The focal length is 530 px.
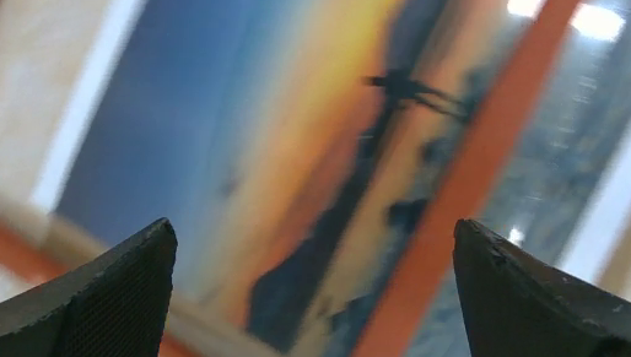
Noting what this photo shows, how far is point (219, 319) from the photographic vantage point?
298 millimetres

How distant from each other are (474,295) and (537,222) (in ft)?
0.488

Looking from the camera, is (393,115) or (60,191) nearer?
(393,115)

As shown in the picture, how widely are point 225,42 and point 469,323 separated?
0.712 ft

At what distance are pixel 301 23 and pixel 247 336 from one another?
0.568 ft

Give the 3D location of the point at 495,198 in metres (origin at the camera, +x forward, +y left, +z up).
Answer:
(0.262, -0.089, -0.010)

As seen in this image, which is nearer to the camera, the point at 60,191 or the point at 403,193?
the point at 403,193

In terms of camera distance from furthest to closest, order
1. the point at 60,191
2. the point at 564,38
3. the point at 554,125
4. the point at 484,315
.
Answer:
the point at 60,191 > the point at 554,125 > the point at 564,38 > the point at 484,315

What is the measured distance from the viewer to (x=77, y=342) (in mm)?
88

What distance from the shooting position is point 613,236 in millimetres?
249

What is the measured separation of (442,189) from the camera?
248 millimetres

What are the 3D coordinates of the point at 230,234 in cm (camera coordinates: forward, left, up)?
(29.7, 4.8, -3.1)

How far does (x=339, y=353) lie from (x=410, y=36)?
169mm

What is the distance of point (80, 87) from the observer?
1.050 ft

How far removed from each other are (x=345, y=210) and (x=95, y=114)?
0.163 meters

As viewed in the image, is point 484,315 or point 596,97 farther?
point 596,97

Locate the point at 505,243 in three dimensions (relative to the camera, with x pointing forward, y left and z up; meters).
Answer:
(0.123, -0.044, -0.015)

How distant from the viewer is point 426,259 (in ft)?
0.819

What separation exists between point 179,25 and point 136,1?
0.033m

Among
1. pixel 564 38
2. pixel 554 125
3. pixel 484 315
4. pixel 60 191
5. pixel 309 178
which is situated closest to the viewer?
pixel 484 315

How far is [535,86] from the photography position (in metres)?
0.237

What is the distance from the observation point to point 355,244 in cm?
27.9

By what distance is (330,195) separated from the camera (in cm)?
28.2
